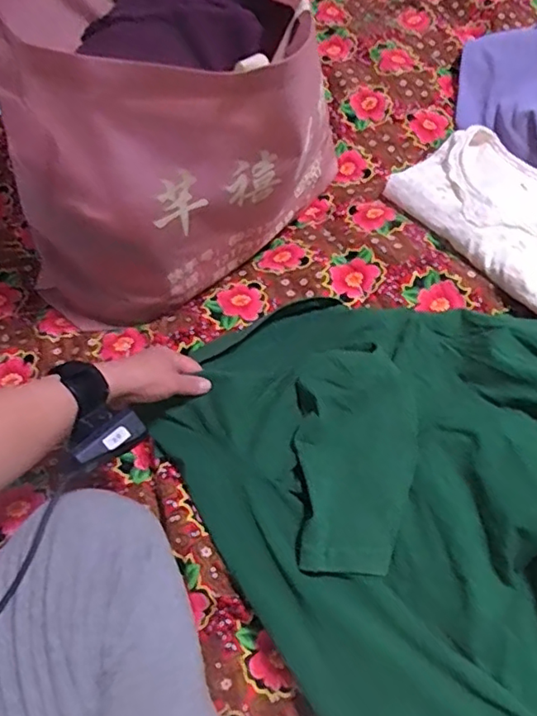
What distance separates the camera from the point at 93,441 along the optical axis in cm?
50.0

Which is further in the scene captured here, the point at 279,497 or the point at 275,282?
the point at 275,282

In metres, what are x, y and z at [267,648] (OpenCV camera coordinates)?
(-0.001, 0.270, 0.547)

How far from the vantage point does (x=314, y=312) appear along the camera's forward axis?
667mm

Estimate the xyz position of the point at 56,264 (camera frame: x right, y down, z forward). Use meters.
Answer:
(-0.263, -0.116, 0.720)

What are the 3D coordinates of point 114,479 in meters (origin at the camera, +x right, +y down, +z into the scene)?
(-0.161, 0.126, 0.611)

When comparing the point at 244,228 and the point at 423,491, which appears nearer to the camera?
the point at 423,491

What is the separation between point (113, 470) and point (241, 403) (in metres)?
0.151

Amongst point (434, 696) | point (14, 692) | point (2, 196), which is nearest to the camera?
point (14, 692)

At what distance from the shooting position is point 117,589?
18.45 inches

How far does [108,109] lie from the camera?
1.670 feet

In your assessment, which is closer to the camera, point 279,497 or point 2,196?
point 279,497

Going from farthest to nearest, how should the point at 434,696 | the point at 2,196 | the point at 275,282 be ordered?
the point at 2,196, the point at 275,282, the point at 434,696

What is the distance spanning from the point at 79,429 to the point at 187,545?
154 millimetres

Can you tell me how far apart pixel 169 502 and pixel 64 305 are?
301mm

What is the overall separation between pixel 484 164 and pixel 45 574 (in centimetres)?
67.9

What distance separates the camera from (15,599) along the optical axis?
454mm

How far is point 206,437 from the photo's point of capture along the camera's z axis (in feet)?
1.972

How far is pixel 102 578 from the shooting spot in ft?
1.539

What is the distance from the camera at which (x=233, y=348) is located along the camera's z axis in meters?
0.661

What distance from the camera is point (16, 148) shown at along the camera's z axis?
2.203 ft

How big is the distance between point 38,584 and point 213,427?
0.215 metres

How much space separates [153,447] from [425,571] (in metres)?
0.299
